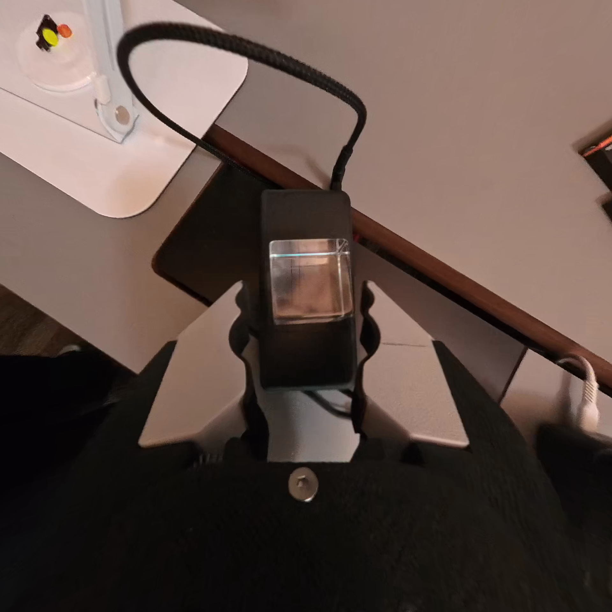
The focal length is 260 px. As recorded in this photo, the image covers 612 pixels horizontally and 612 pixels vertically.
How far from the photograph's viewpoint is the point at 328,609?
0.037m

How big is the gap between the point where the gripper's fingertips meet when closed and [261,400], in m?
0.084

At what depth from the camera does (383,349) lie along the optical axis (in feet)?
0.288

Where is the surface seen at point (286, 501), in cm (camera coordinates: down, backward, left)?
(3.6, -4.8, 0.4)

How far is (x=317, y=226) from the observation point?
0.164 meters

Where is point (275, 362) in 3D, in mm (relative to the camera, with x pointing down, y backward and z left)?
(33, -153, 18)

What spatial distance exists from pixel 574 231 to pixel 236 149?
0.848 ft

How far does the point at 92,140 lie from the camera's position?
0.185 m

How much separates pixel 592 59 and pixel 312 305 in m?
0.302

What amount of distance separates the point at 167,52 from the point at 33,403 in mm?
367

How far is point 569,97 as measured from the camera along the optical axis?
0.201 meters

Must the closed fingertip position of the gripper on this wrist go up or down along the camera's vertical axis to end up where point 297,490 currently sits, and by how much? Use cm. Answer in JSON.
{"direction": "down", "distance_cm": 5.1}

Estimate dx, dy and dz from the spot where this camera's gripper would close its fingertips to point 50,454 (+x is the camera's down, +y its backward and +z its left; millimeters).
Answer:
(150, -83, 235)

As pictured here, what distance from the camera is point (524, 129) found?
19.7 cm

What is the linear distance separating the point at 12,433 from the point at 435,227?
409 millimetres

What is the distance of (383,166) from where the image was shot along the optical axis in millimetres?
192

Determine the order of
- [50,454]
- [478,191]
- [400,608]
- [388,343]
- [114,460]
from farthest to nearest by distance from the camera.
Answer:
[50,454], [478,191], [388,343], [114,460], [400,608]

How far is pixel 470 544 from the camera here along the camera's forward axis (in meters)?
0.043

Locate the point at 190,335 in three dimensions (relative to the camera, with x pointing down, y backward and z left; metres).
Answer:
(0.011, -0.095, 0.043)

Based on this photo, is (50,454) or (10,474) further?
(50,454)

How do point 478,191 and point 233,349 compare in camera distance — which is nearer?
point 233,349

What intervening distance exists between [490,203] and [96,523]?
10.02 inches

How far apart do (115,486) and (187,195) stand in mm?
184

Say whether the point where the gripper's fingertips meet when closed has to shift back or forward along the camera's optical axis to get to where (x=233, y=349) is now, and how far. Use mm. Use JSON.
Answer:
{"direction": "back", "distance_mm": 62}

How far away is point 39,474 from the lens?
0.718 ft

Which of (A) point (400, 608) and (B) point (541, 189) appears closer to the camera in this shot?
(A) point (400, 608)

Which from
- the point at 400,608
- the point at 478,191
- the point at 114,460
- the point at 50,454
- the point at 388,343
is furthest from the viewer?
the point at 50,454
